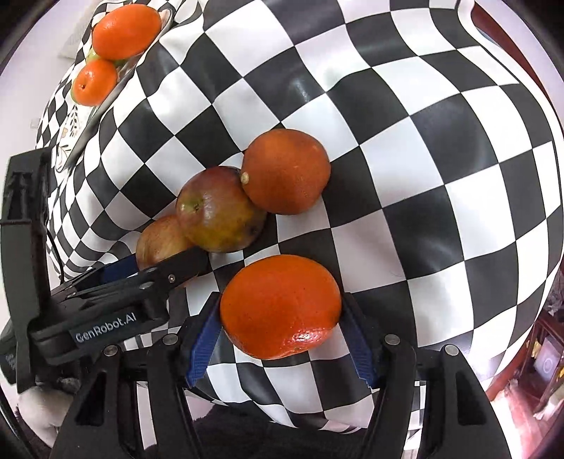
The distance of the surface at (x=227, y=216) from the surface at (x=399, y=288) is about 4.1 inches.
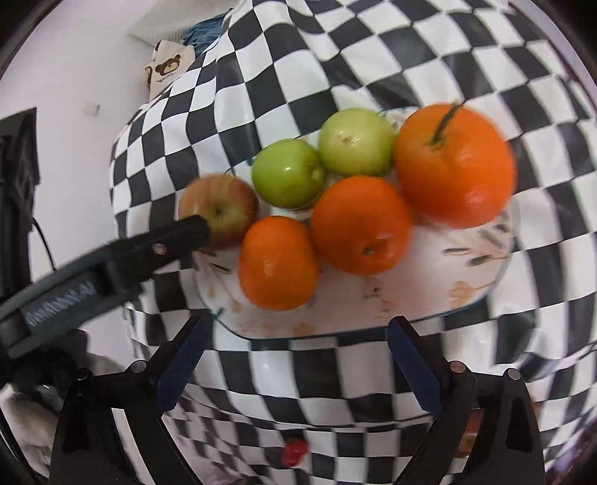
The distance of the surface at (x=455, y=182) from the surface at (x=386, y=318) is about 3.8 inches.
